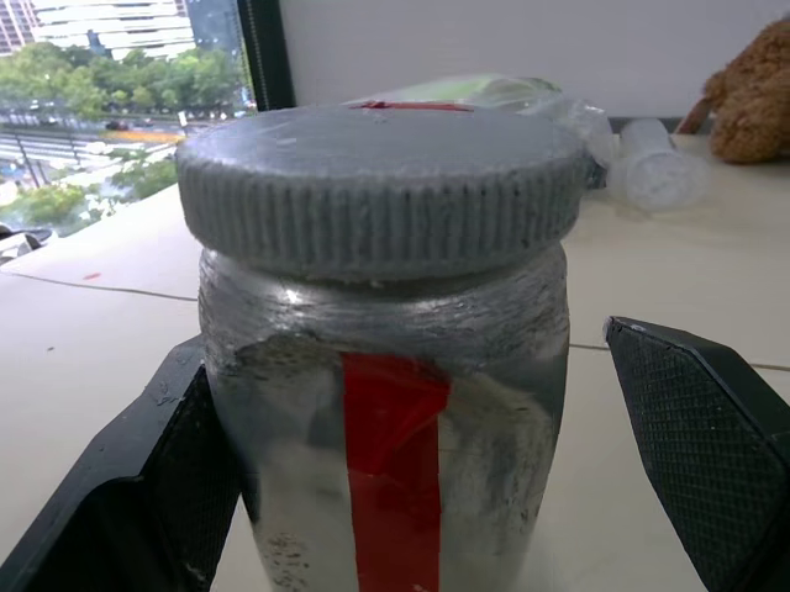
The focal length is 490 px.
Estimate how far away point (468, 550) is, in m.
0.071
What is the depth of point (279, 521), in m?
0.072
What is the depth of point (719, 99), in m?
0.404
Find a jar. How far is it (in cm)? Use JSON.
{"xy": [385, 302], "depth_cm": 5.7}
